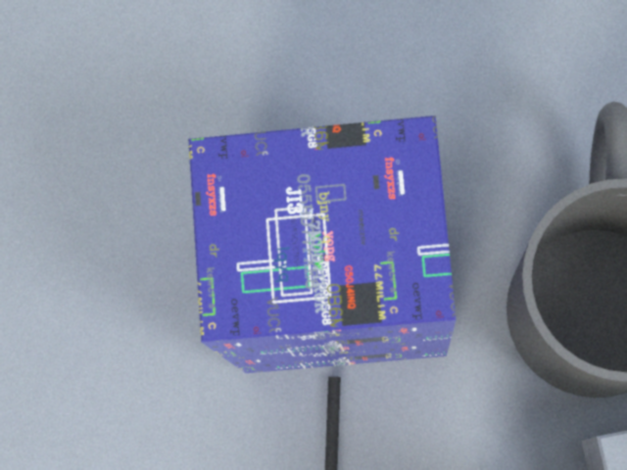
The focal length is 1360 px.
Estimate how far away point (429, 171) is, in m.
0.430
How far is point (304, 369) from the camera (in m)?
0.541
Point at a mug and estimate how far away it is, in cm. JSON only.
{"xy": [579, 277], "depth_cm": 53.6}
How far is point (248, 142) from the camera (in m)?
0.436
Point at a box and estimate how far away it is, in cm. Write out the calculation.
Position in the image: (322, 245)
Endpoints: (196, 258), (447, 235)
Span in the image = sqrt((447 - 196)^2 + (258 - 235)^2) = 252 px
Real span ≈ 8.0 cm
Depth = focal length * real span / span in the image = 1360 * 8.0 / 252 = 43.2 cm
